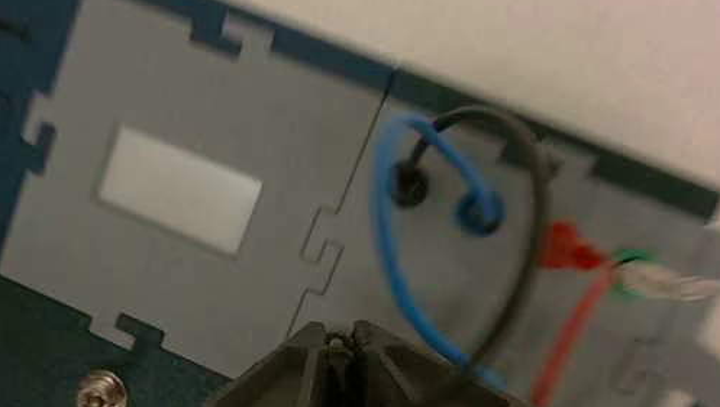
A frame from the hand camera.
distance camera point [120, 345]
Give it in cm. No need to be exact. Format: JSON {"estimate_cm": 19}
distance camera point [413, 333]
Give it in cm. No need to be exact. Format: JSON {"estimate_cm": 19}
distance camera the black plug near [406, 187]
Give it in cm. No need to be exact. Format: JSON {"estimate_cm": 18}
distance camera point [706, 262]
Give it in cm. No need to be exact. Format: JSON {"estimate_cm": 18}
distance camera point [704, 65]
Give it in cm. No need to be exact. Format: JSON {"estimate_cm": 18}
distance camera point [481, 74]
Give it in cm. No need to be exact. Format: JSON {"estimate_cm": 18}
